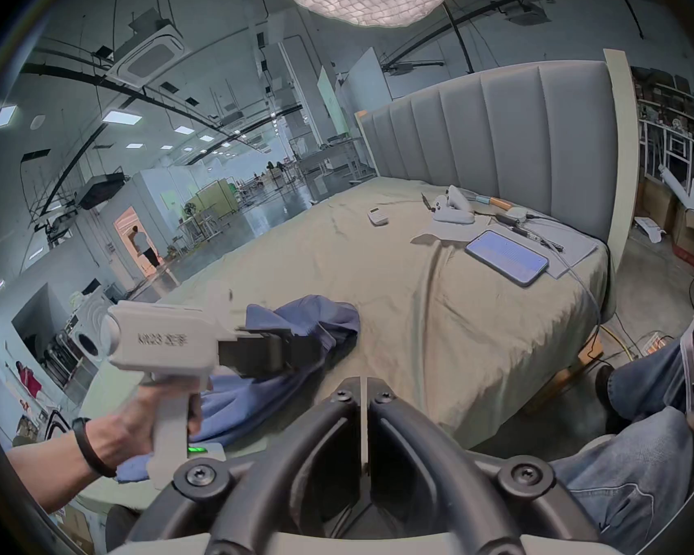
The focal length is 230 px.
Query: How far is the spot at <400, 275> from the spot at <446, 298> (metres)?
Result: Best guess: 0.115m.
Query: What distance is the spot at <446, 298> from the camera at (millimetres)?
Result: Its depth is about 347mm.
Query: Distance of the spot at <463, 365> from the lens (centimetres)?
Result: Roughly 24.7cm.
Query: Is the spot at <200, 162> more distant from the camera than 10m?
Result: no
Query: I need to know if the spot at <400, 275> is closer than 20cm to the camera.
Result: no
